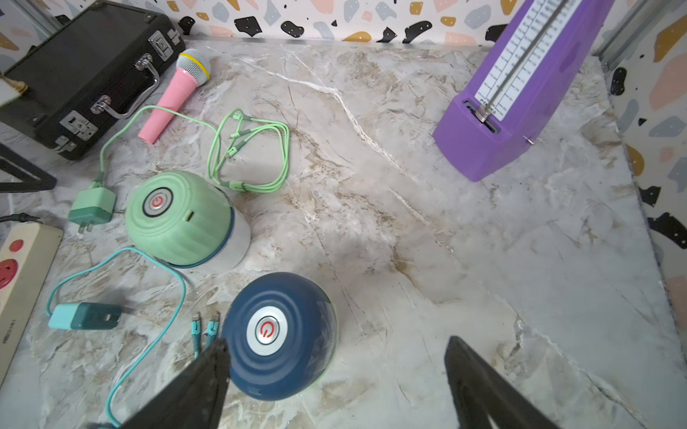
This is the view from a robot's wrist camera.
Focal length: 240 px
Suppose the image is mirrored across its horizontal midline. Is the green dome then left or right of centre? left
If the green dome got shoved toward the purple metronome, would it move to the right from the camera's view? yes
To push the purple metronome away from the gripper, which side of it should your hand go on, left or right, as seen from the camera? left
Suppose you trimmed away the right half of the picture. Would most of the green plastic plug adapter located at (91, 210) remain? yes
